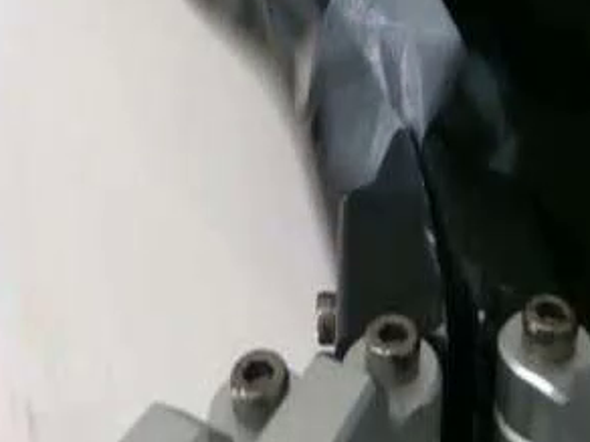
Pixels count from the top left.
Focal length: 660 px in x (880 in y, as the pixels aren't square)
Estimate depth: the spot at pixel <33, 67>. ~10.9 in
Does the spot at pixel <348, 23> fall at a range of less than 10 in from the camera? yep
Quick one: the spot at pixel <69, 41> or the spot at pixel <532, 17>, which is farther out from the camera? the spot at pixel <69, 41>
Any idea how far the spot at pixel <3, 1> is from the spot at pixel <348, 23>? ~7.2 in
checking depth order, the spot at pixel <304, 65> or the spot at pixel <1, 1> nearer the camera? the spot at pixel <304, 65>
